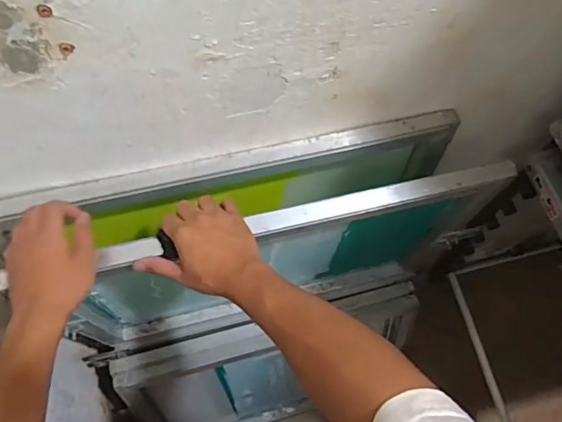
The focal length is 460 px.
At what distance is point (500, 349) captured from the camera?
142.0 cm

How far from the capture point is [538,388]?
1385 mm

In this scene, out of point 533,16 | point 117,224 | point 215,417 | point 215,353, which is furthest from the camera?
point 215,417

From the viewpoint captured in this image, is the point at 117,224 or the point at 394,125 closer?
the point at 394,125

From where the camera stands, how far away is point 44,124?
0.496 metres

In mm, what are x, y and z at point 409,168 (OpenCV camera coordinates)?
(210, -69, 756)

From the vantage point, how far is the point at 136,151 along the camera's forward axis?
571mm

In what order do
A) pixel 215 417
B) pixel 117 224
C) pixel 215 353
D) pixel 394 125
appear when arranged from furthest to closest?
pixel 215 417 > pixel 215 353 > pixel 117 224 > pixel 394 125

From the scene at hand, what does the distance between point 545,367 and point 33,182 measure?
4.692 ft

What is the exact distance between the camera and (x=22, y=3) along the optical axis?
14.19 inches

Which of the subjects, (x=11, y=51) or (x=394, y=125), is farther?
(x=394, y=125)

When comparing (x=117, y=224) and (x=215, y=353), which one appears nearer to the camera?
(x=117, y=224)

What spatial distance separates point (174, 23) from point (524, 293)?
1302mm

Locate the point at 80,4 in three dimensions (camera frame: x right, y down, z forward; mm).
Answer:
(-162, -166, 374)

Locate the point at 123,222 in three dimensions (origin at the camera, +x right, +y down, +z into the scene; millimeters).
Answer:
(-250, 18, 737)

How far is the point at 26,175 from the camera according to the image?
0.558 m

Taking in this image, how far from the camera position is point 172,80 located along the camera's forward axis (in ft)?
1.554

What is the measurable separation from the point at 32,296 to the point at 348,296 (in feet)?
2.268

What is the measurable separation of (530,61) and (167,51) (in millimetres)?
485

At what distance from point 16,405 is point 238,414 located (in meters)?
0.967

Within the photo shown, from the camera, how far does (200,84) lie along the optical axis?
487 millimetres

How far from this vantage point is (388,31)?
496 mm

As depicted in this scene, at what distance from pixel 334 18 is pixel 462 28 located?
0.169 meters
